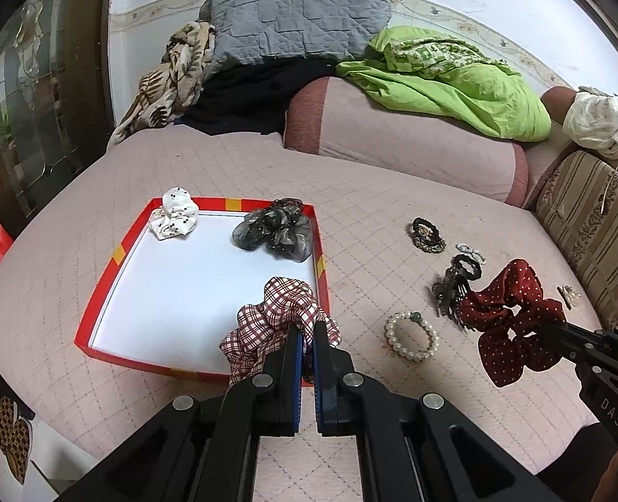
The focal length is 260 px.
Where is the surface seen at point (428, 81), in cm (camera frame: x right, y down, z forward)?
(33.2, -48.0, 55.0)

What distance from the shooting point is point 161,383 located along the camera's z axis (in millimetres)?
190

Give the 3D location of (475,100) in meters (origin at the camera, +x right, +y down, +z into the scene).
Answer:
(0.480, -0.443, 0.532)

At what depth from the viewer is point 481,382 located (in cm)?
22.6

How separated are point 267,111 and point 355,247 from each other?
52.8 cm

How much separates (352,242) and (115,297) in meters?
0.339

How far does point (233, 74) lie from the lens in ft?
2.036

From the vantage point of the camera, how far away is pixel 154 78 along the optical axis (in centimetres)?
56.3

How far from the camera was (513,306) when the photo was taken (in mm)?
144

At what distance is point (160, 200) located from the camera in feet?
1.170

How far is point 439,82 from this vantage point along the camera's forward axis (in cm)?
54.2

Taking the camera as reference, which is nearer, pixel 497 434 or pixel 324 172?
pixel 497 434

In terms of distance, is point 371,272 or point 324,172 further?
point 324,172

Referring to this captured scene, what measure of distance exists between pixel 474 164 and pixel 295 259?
2.083 feet

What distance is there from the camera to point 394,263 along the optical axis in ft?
1.199

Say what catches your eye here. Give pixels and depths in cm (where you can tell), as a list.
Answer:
- pink quilted bed (393,201): 49.9 cm
- striped sofa (593,233)

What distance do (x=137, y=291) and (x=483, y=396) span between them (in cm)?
43.1

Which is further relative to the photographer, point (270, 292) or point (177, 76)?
point (177, 76)
